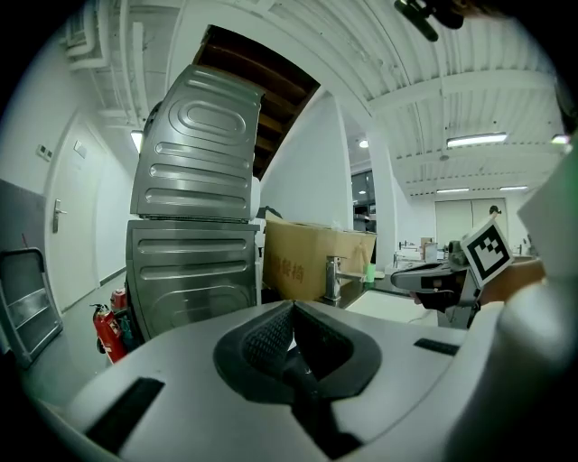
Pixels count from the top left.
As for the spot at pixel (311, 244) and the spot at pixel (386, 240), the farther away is the spot at pixel (386, 240).
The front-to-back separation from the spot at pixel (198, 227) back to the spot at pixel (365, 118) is eighty-eight centimetres.
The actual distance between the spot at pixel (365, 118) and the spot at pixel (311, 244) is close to one hundred ninety-one centimetres.
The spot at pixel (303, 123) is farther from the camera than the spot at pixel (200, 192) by ninety-six centimetres.
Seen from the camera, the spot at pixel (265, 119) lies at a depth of one hundred thirty centimetres.
